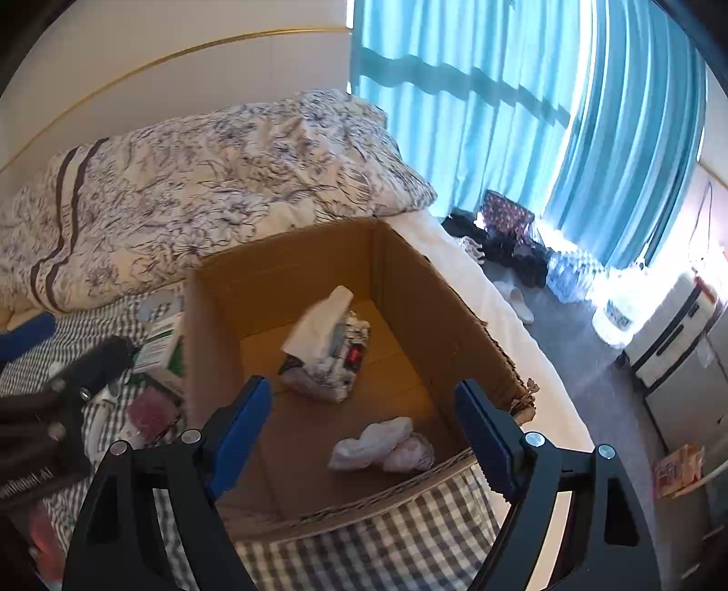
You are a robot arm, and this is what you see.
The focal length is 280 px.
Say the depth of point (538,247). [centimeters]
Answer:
Around 155.1 centimeters.
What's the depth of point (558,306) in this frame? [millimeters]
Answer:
Around 1318 millimeters.
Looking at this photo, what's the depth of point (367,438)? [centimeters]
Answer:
Around 23.7 centimeters.
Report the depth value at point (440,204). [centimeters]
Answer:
Around 157.7 centimeters.
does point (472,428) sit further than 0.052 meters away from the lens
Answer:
Yes.
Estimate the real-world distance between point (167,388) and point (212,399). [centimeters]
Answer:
Around 11.4 centimeters.
